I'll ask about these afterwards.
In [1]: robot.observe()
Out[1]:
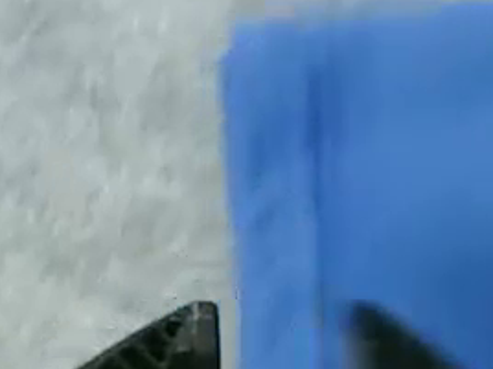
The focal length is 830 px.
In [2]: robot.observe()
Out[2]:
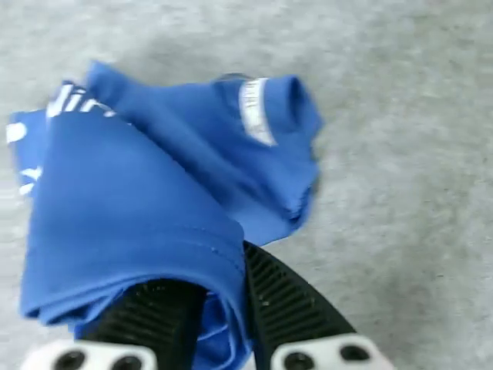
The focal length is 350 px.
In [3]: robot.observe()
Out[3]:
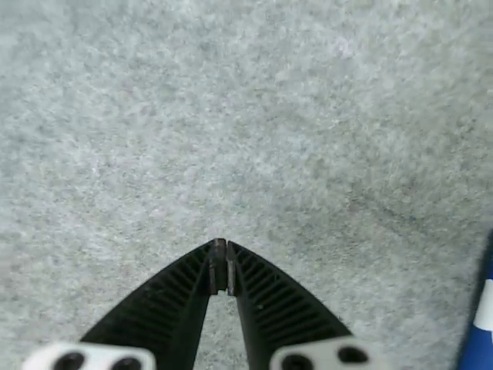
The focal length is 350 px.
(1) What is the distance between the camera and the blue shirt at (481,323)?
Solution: 6.3 in
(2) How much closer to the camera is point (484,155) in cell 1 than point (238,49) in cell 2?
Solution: 1.2 in
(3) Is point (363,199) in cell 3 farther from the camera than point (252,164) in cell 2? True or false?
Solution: False
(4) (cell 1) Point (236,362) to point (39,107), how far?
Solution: 3.0 in
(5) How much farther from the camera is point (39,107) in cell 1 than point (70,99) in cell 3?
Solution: 1.7 in
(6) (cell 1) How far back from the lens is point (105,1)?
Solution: 7.9 in
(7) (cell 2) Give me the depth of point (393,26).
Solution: 7.6 in
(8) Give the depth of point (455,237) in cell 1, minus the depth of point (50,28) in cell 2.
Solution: -1.4 in
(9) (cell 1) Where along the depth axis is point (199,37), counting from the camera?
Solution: 7.7 in
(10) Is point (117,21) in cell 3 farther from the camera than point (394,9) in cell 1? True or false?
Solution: False
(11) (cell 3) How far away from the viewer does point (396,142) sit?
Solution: 6.0 in
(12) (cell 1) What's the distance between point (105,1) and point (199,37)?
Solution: 1.0 in
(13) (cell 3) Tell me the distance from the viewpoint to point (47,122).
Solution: 6.3 in
